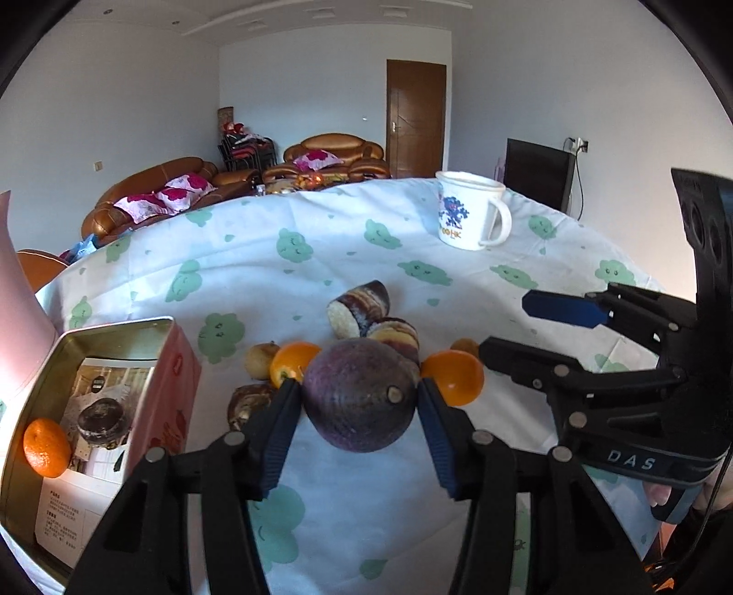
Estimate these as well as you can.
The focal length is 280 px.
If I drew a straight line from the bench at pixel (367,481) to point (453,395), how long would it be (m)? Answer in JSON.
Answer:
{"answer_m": 0.070}
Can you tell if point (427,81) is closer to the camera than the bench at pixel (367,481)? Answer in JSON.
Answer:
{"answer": false}
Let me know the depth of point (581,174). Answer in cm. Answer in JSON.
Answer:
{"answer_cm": 95.7}
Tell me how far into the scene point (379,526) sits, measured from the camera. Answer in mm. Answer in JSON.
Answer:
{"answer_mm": 110}
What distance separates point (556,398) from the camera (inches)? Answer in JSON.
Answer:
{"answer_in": 3.5}
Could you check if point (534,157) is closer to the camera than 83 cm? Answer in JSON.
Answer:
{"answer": false}
